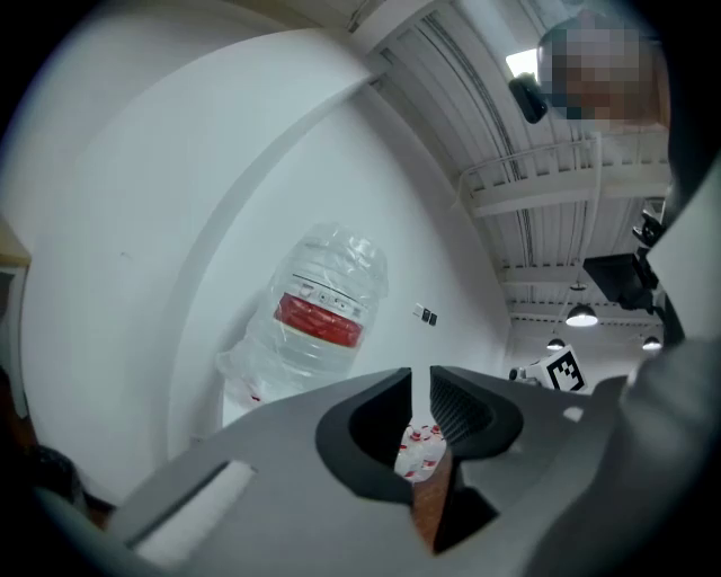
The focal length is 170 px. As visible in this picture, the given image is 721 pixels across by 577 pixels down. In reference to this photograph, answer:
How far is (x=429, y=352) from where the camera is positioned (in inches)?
50.92

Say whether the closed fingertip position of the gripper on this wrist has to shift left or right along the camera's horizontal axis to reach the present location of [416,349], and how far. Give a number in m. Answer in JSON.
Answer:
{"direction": "right", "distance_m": 0.370}

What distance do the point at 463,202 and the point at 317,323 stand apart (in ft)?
6.482

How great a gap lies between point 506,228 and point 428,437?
2.523 metres

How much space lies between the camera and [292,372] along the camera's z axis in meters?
0.317

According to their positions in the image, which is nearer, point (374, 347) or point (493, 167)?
point (374, 347)

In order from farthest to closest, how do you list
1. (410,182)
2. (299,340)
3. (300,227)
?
(410,182), (300,227), (299,340)

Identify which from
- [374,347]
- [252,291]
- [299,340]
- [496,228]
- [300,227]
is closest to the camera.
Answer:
[299,340]

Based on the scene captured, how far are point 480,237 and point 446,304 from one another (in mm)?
1167

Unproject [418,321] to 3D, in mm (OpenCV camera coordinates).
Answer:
(392, 265, 1207)

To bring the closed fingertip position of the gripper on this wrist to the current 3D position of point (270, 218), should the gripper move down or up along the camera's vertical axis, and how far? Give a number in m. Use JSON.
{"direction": "up", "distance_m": 0.332}

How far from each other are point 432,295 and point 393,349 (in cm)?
55.1

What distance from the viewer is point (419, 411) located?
3.975ft

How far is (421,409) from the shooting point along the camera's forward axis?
1.228 meters

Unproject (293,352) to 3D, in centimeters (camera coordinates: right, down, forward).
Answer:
(-14.8, 13.7, 32.2)

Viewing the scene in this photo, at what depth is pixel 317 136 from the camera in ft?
2.313

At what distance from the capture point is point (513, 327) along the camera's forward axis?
300.3 cm

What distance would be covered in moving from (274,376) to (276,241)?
52.3 cm

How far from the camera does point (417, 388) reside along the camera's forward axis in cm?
119.3

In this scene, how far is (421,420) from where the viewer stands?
4.029ft

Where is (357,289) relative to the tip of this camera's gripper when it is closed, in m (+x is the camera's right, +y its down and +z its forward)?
(-0.025, -0.046, 0.279)

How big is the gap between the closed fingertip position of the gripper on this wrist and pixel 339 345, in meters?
0.272

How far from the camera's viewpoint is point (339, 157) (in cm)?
80.5

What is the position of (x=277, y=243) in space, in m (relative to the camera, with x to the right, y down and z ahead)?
(-0.356, -0.171, 0.637)

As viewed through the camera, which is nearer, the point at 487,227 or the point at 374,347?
the point at 374,347

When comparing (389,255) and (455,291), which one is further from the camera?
(455,291)

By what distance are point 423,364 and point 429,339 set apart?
206mm
